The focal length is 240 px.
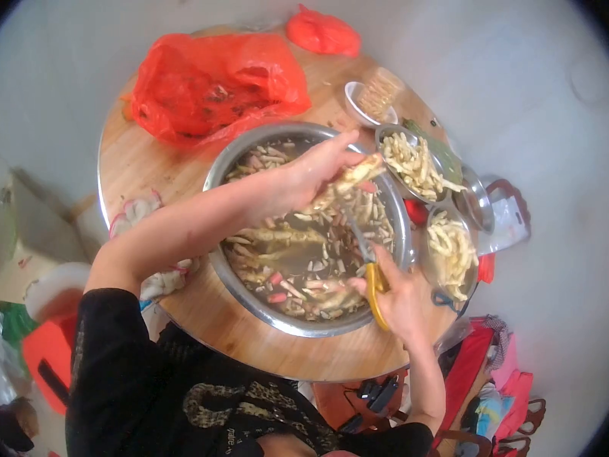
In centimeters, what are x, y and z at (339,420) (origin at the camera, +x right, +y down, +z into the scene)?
(13.9, 70.9, 64.7)

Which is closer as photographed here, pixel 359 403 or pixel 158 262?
pixel 158 262

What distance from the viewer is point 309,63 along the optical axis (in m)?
0.66

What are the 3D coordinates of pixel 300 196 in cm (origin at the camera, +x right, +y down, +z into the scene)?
(-0.5, -3.8, 28.0)

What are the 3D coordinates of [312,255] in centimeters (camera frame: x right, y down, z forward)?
(1.3, 4.1, 36.0)

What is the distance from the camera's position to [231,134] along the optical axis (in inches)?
16.05

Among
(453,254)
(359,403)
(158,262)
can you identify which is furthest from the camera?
(359,403)

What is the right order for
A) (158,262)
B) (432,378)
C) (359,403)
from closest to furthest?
(158,262) < (432,378) < (359,403)

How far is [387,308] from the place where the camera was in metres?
0.29

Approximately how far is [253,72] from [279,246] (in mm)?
334

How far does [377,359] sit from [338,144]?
44.5 cm

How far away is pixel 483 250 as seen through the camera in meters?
0.93

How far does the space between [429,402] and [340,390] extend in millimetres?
494

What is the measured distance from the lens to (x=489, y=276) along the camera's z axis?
3.139ft

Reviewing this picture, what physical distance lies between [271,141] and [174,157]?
0.20 m

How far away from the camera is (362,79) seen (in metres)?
0.77

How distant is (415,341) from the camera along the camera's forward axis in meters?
0.29

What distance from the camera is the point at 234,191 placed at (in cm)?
25.8

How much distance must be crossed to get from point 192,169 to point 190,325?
29.5 centimetres

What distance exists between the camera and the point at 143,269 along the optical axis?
8.22 inches

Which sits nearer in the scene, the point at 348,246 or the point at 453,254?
the point at 348,246

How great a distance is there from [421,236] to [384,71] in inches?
19.26
